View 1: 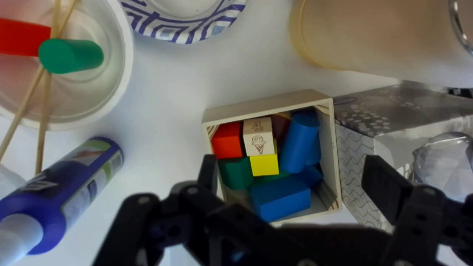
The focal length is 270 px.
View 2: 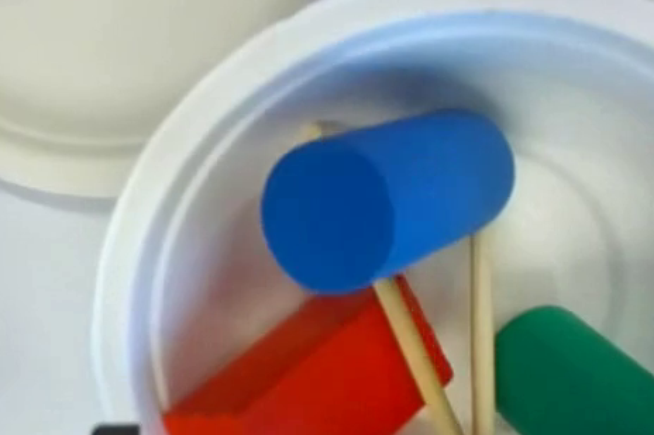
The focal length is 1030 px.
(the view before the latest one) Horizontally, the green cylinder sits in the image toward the left.
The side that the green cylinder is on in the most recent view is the right.
